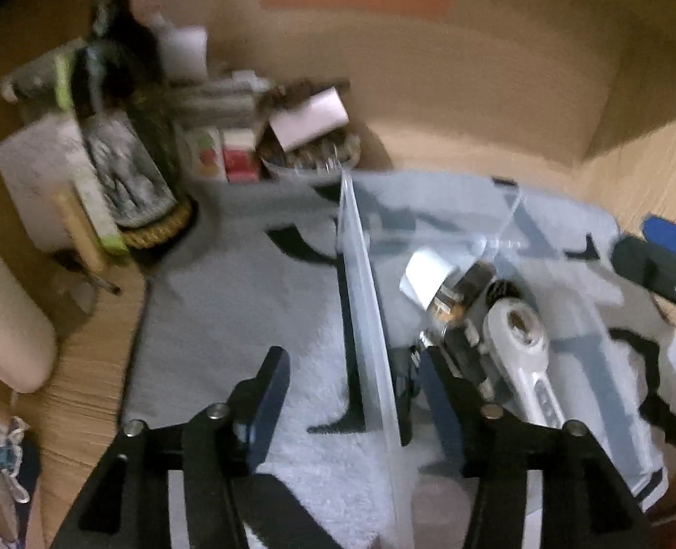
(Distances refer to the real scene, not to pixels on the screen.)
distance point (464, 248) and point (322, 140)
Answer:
Approximately 7.2 inches
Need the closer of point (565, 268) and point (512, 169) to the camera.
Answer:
Point (565, 268)
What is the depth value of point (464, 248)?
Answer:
Approximately 10.5 inches
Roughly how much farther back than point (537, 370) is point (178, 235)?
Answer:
Approximately 1.9 inches
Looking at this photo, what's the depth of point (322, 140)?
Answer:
Approximately 11.6 inches
